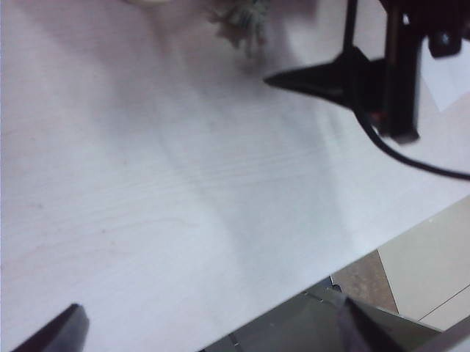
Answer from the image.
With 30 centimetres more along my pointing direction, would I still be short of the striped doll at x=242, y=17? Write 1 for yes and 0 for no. 0
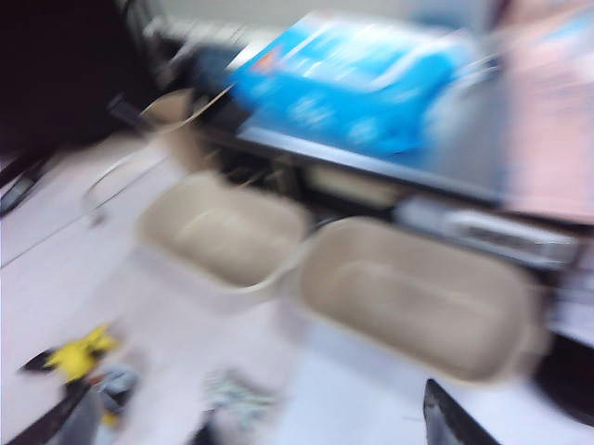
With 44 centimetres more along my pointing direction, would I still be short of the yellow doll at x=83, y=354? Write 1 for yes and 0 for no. 0
